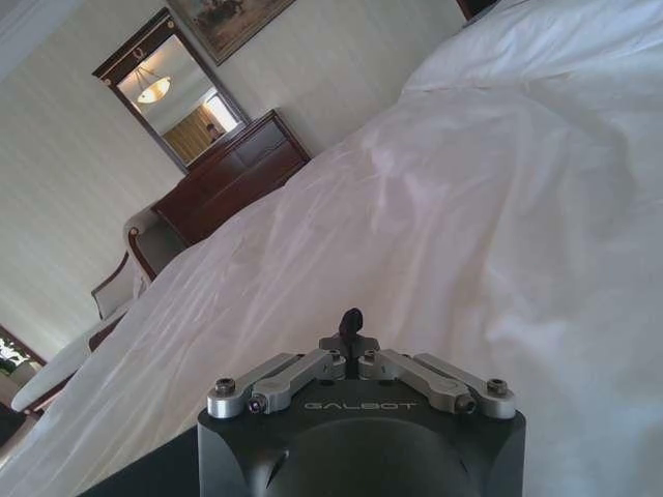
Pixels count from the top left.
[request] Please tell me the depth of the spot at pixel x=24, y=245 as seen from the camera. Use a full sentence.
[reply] The range from the camera to the spot at pixel x=24, y=245 is 3.49 meters.
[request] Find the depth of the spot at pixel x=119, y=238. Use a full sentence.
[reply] The spot at pixel x=119, y=238 appears at a camera distance of 3.51 meters.
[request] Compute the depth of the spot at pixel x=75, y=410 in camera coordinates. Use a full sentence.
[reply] The photo places the spot at pixel x=75, y=410 at a depth of 0.74 meters.
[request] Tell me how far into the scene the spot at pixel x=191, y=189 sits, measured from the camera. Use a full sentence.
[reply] From the viewpoint of this photo, the spot at pixel x=191, y=189 is 2.95 meters away.
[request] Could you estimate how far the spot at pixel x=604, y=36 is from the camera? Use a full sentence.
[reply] Looking through the camera, the spot at pixel x=604, y=36 is about 0.51 meters away.
